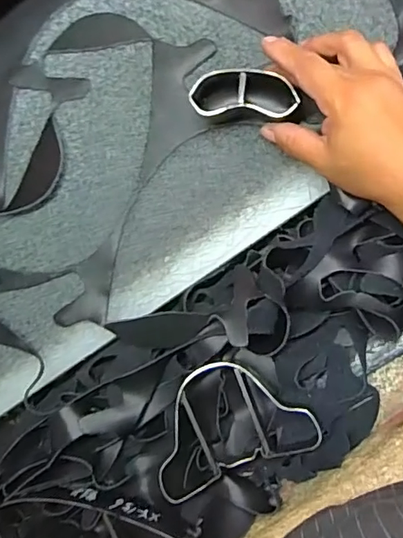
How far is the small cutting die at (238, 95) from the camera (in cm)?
37.4
